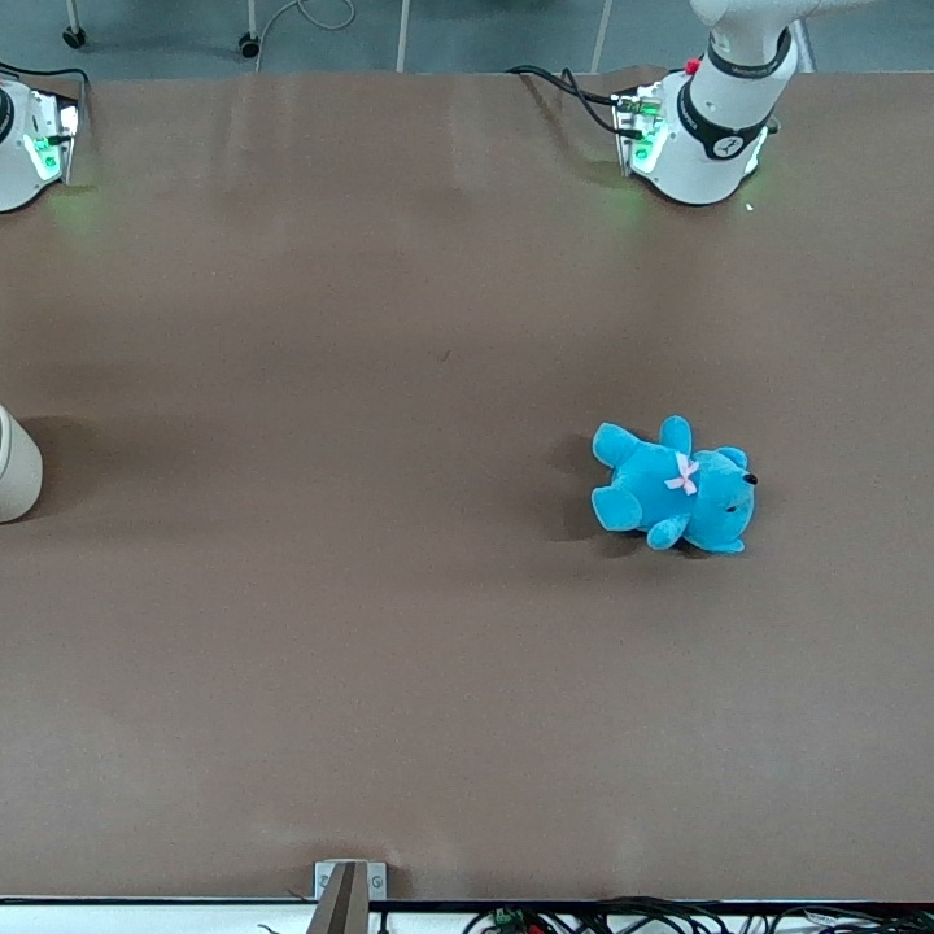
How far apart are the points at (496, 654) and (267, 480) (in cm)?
36.7
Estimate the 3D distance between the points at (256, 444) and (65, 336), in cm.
32.7
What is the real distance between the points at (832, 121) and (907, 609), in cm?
76.8
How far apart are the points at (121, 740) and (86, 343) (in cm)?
54.6
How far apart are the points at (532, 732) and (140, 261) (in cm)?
84.6
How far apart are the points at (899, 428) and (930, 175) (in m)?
0.44
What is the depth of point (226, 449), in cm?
115.0
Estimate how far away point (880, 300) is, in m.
1.22
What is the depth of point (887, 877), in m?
0.95
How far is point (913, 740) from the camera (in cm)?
100.3
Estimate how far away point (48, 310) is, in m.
1.24
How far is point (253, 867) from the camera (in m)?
0.97
